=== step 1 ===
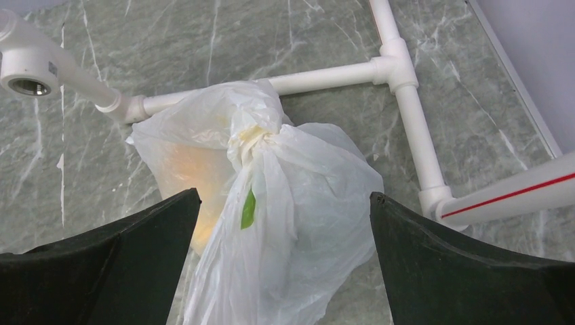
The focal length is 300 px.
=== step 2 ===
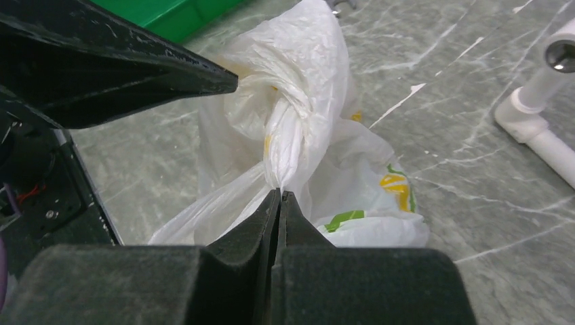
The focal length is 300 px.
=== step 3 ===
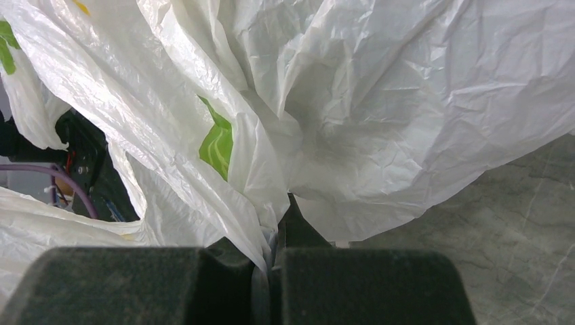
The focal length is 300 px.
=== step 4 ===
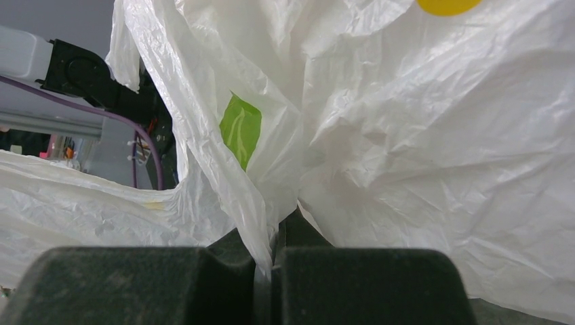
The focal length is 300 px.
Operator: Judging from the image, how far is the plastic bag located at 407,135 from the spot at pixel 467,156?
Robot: 34 mm
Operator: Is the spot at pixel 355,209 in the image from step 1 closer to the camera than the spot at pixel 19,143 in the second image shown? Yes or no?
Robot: Yes
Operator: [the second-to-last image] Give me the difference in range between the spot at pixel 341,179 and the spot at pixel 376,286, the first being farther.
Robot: 104 mm
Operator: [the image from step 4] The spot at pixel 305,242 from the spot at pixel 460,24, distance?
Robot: 166 mm
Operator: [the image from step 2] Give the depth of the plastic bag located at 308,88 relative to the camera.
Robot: 164 mm
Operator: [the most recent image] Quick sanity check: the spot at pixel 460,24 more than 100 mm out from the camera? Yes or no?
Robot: Yes
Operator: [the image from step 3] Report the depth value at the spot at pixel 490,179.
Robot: 144 mm
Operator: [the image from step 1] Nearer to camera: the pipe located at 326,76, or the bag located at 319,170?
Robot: The bag
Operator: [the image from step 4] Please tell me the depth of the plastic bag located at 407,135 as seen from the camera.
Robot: 178 mm
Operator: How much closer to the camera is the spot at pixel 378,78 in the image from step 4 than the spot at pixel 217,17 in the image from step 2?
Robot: 284 mm
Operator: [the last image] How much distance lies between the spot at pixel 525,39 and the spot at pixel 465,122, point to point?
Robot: 48 mm
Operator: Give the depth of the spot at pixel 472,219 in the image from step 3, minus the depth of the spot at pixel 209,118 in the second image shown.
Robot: -28 mm
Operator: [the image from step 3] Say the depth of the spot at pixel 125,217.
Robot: 338 mm
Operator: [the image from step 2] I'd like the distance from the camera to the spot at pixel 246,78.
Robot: 171 mm
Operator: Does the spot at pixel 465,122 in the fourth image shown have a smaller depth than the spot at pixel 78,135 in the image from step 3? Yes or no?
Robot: Yes
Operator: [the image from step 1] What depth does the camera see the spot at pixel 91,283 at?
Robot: 73 mm
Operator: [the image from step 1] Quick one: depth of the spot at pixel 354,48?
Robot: 409 mm
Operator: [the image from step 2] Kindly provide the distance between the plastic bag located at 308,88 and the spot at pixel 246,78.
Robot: 37 mm
